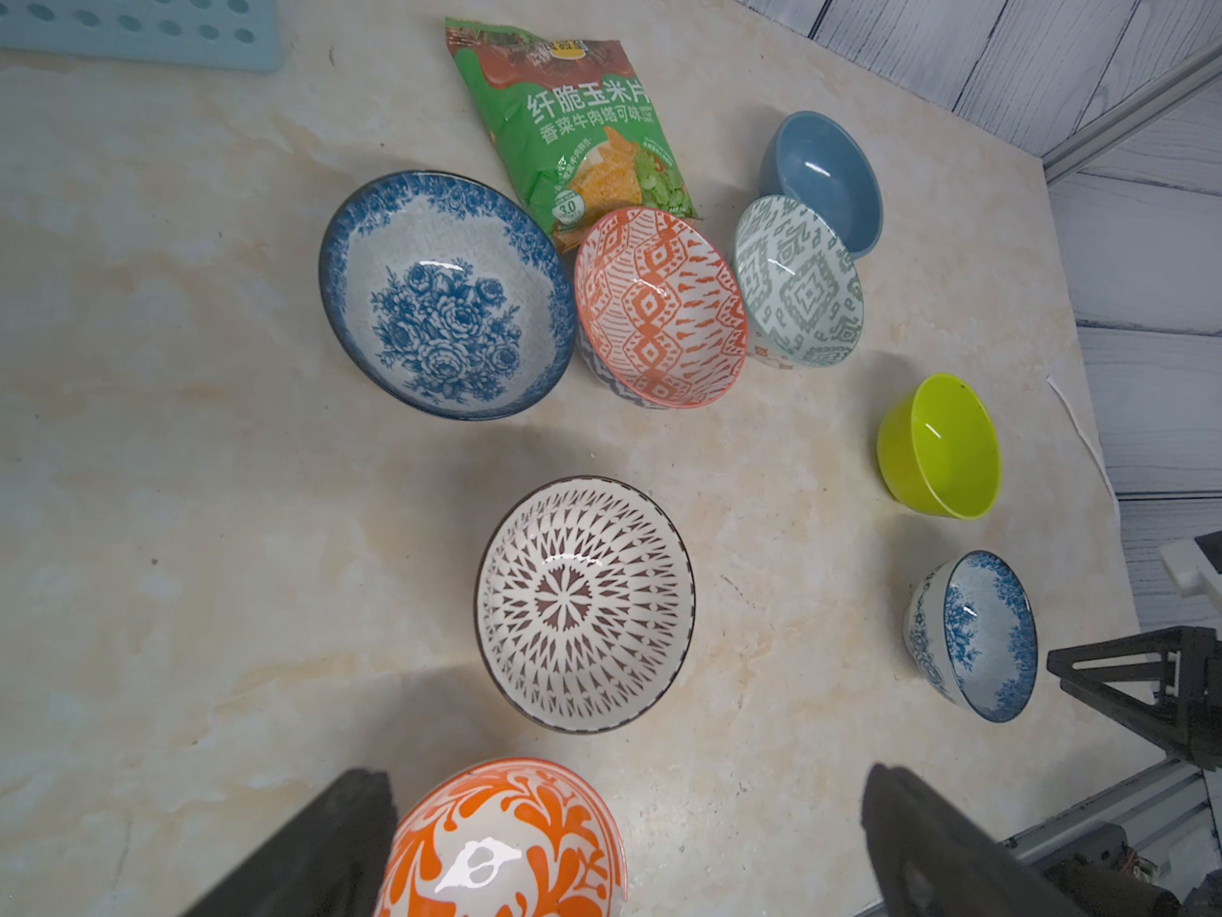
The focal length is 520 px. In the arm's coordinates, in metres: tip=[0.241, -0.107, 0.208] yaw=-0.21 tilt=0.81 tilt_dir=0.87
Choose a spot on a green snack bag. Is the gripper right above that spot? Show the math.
Green snack bag: pixel (559, 98)
Going straight down, the gripper lands at: (437, 667)
Offset right in the picture ≈ 0.045 m
Offset up in the picture ≈ 0.310 m
Picture right, in the arm's axes = (cos(yaw), sin(yaw)) = (cos(-0.21), sin(-0.21)) = (0.978, -0.208)
Picture up, in the arm's axes = (-sin(yaw), cos(yaw)) = (0.208, 0.978)
Move = offset right * picture right + offset up * picture up = 0.045 * (0.978, -0.208) + 0.310 * (0.208, 0.978) = (0.108, 0.294) m
Target = tip + move = (0.241, -0.107) + (0.108, 0.294) = (0.349, 0.187) m
Length of the move = sqrt(0.108^2 + 0.294^2) = 0.313 m
Lined up (within 0.02 m)? 0.313 >= 0.02, so no
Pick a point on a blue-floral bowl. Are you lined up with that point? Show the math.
Blue-floral bowl: pixel (447, 290)
Going straight down, the gripper lands at: (437, 667)
Offset right in the picture ≈ -0.009 m
Offset up in the picture ≈ 0.194 m
Picture right, in the arm's axes = (cos(yaw), sin(yaw)) = (cos(-0.21), sin(-0.21)) = (0.978, -0.208)
Picture up, in the arm's axes = (-sin(yaw), cos(yaw)) = (0.208, 0.978)
Move = offset right * picture right + offset up * picture up = -0.009 * (0.978, -0.208) + 0.194 * (0.208, 0.978) = (0.032, 0.192) m
Target = tip + move = (0.241, -0.107) + (0.032, 0.192) = (0.273, 0.085) m
Length of the move = sqrt(0.032^2 + 0.192^2) = 0.195 m
Lined up (within 0.02 m)? 0.195 >= 0.02, so no
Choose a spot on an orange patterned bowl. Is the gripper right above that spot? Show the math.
Orange patterned bowl: pixel (662, 312)
Going straight down, the gripper lands at: (437, 667)
Offset right in the picture ≈ 0.129 m
Offset up in the picture ≈ 0.207 m
Picture right, in the arm's axes = (cos(yaw), sin(yaw)) = (cos(-0.21), sin(-0.21)) = (0.978, -0.208)
Picture up, in the arm's axes = (-sin(yaw), cos(yaw)) = (0.208, 0.978)
Move = offset right * picture right + offset up * picture up = 0.129 * (0.978, -0.208) + 0.207 * (0.208, 0.978) = (0.169, 0.176) m
Target = tip + move = (0.241, -0.107) + (0.169, 0.176) = (0.410, 0.069) m
Length of the move = sqrt(0.169^2 + 0.176^2) = 0.244 m
Lined up (within 0.02 m)? 0.244 >= 0.02, so no
